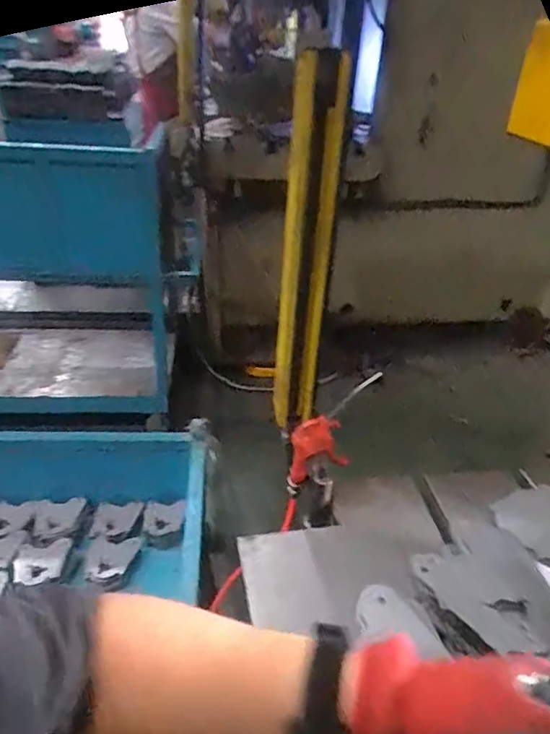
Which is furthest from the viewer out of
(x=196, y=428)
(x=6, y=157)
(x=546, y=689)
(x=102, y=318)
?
(x=102, y=318)

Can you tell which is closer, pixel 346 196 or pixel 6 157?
pixel 6 157

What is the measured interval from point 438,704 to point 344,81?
0.580m

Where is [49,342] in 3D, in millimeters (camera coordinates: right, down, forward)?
(-1048, -116, 2493)

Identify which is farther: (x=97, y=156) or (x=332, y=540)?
(x=97, y=156)

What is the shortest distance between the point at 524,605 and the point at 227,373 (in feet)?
7.361

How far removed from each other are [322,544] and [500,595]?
231 mm

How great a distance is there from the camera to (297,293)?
722mm

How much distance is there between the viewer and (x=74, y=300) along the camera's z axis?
273.8 centimetres

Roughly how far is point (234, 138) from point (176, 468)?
1.827 meters

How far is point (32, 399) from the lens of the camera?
2.213 metres

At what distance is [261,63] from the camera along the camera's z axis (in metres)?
2.587

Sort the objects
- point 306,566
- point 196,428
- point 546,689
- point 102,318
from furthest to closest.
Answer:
point 102,318, point 196,428, point 306,566, point 546,689

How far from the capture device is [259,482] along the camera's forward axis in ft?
7.288

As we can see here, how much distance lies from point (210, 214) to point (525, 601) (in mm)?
2366

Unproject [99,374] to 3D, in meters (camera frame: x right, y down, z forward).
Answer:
(-0.762, 0.033, 2.335)

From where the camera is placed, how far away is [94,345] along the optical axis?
2.405 metres

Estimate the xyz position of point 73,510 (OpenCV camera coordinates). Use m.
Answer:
(-0.613, 0.437, 1.637)

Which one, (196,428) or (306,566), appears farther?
(196,428)

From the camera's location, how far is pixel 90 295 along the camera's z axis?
266.9cm

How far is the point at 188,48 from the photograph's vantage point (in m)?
2.495

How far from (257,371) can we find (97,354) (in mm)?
777

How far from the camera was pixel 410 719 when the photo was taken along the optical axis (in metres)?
0.274
